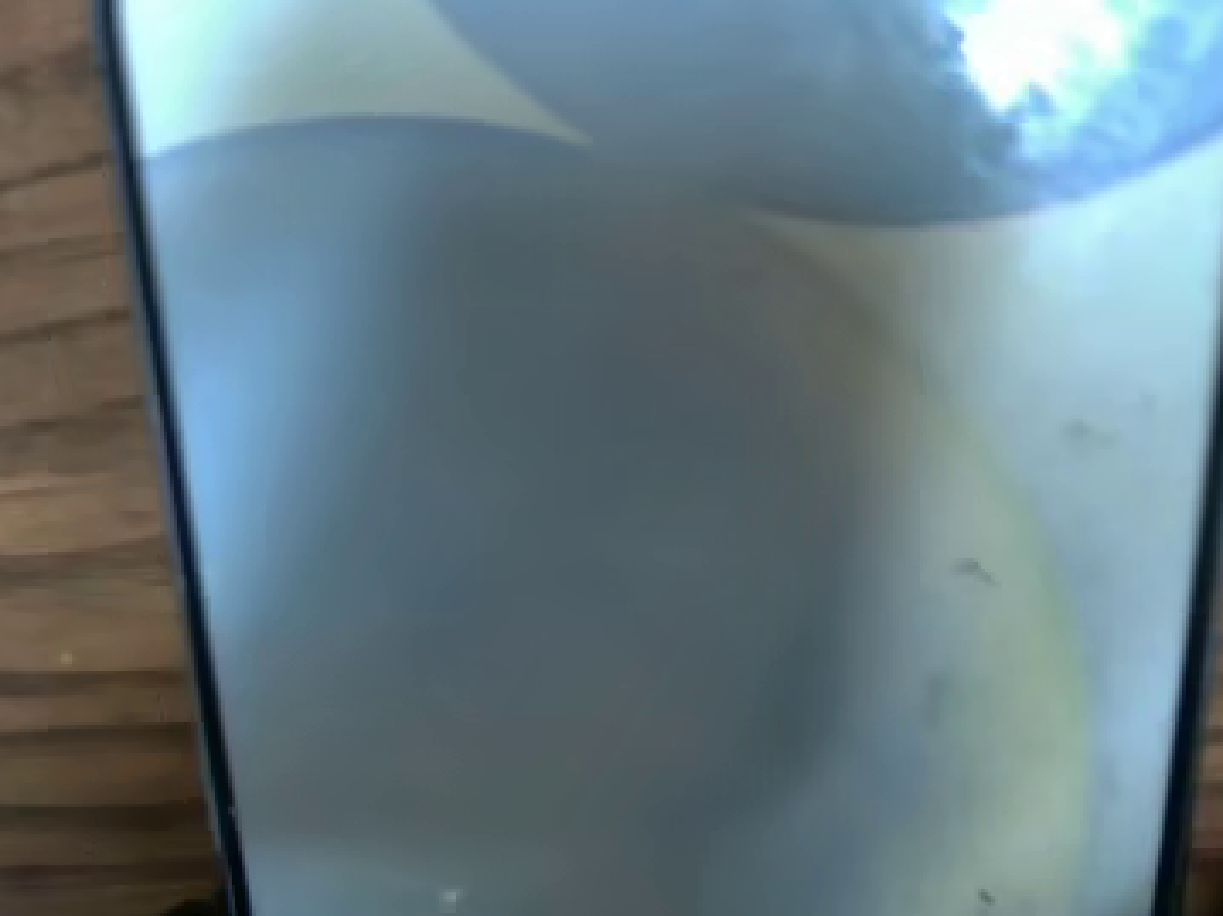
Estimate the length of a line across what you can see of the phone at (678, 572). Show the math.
Real size ~ 7.5 cm
Edge pixels: (182, 572), (1217, 572)
Size in pixels = 1217 - 182 = 1035 px
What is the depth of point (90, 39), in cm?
7.9
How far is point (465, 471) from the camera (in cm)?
7.7
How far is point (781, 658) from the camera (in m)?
0.079
